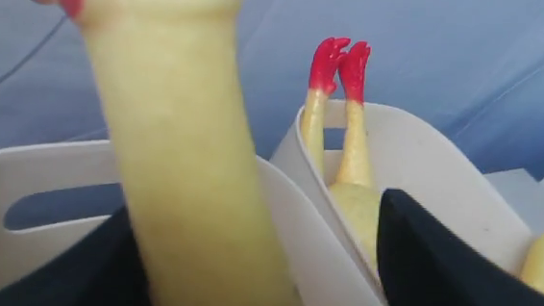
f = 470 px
Tell me how far into the scene the yellow rubber chicken near (354, 191) sits, measured from the camera. In mm, please. Return JSON. Answer: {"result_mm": 308}
Could you work out how far sideways the hand has to go to line up with the yellow rubber chicken near (354, 191) (mm)? Return JSON. Positive means left. Answer: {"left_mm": -53}
